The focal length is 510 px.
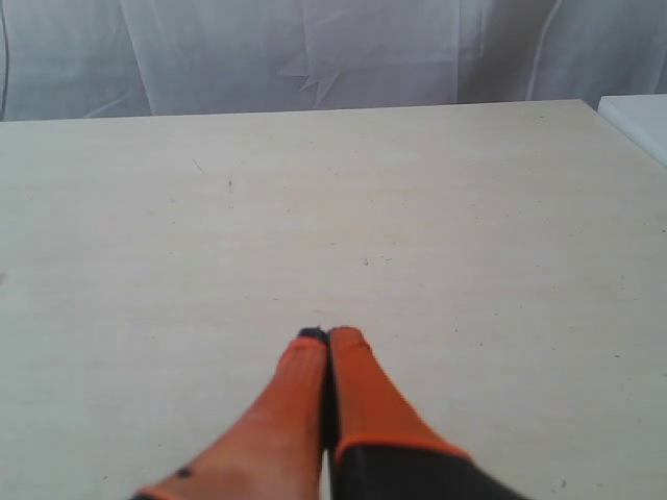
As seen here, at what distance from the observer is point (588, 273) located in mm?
395

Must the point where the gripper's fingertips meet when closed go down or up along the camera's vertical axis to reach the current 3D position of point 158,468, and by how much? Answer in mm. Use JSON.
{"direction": "down", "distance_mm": 97}

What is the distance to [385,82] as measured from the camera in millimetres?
746

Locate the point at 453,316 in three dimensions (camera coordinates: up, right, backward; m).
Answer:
(-0.062, 0.086, -0.362)

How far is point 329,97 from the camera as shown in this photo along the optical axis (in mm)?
757

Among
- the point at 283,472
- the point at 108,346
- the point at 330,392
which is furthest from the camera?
the point at 108,346

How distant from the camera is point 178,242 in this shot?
0.44 metres

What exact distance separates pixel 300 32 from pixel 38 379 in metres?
0.54

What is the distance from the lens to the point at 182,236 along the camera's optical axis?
1.458ft

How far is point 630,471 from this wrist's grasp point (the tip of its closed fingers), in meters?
0.24

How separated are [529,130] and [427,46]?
20.6cm

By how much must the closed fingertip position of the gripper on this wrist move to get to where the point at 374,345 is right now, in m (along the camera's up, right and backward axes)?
(-0.046, 0.029, -0.222)

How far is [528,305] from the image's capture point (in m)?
0.37

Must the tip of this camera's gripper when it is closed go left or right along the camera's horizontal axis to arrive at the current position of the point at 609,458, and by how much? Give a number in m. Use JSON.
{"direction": "right", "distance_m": 0.148}

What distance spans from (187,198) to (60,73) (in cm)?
39.6

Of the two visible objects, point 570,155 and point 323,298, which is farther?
point 570,155

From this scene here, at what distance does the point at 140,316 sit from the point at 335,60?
1.598ft

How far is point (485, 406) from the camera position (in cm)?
30.3

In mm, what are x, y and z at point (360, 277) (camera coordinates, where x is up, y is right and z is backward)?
(-38, 22, -398)

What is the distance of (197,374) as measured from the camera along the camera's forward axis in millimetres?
327

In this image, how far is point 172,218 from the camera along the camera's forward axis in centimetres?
46.9

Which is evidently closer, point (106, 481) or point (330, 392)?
point (330, 392)

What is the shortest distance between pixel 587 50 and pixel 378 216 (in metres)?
0.47

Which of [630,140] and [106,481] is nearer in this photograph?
[106,481]

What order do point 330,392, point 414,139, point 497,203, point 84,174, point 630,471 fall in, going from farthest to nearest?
point 414,139
point 84,174
point 497,203
point 630,471
point 330,392

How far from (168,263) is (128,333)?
0.07 m

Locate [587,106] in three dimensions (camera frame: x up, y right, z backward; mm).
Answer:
(153, 321, -652)
